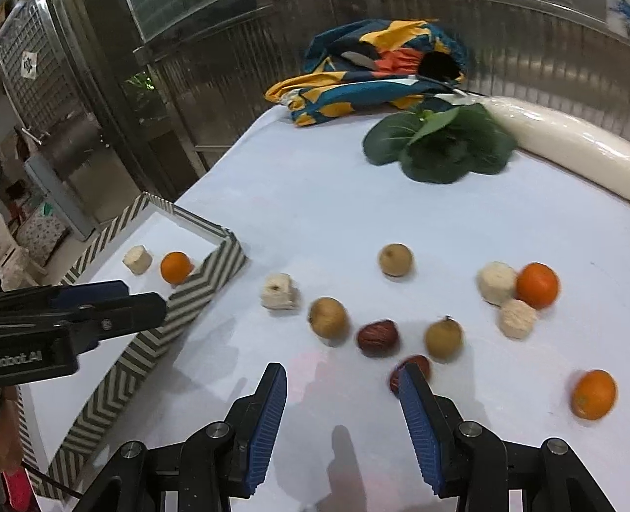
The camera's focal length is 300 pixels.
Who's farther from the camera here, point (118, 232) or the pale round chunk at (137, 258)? point (118, 232)
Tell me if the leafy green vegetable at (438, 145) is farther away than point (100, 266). No
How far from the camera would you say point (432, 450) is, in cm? 6.5
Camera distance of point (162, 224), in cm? 36.3
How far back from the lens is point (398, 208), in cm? 27.2
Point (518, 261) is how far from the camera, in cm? 20.4
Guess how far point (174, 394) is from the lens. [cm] 20.1
